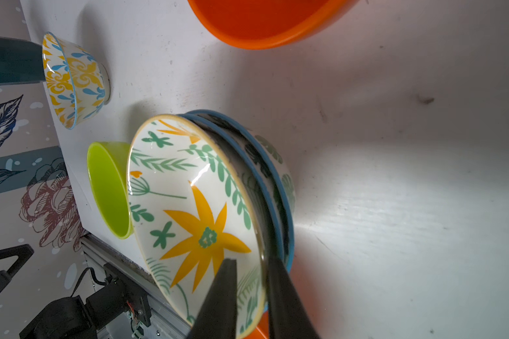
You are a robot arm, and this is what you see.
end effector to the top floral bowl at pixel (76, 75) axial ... 215 millimetres
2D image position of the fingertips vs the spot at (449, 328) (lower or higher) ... Higher
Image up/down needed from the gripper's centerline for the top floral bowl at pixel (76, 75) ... Up
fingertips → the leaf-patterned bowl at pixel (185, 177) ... 96 millimetres
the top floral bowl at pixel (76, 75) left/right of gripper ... Left
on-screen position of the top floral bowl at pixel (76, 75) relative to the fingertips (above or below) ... Above
